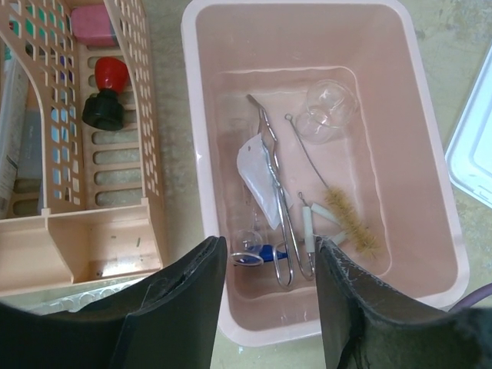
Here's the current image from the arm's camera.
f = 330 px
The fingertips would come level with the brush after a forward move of 6.7 in.
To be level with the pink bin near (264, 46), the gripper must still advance 10.3 in.
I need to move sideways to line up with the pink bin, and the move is 0.6 in left.
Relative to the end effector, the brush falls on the right.
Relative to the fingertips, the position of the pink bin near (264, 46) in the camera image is higher.
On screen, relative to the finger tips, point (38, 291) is lower.
